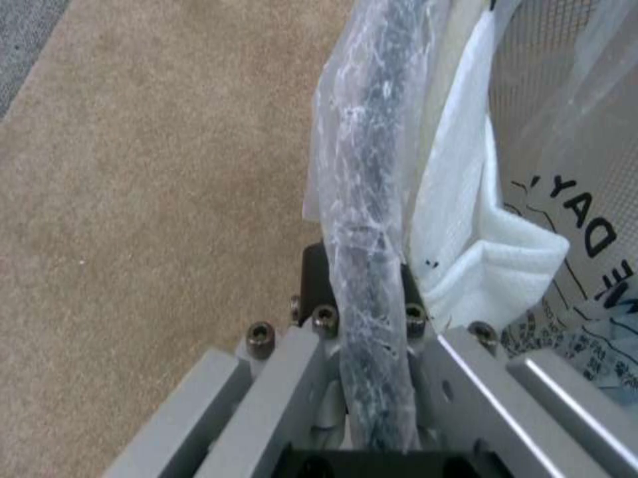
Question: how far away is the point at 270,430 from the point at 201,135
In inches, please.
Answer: 14.4 inches.

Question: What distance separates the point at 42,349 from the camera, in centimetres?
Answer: 30.9 centimetres.

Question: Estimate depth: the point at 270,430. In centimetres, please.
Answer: 6.8 centimetres.

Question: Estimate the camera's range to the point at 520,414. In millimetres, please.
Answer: 69 millimetres.

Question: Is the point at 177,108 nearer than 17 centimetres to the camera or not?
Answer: Nope.

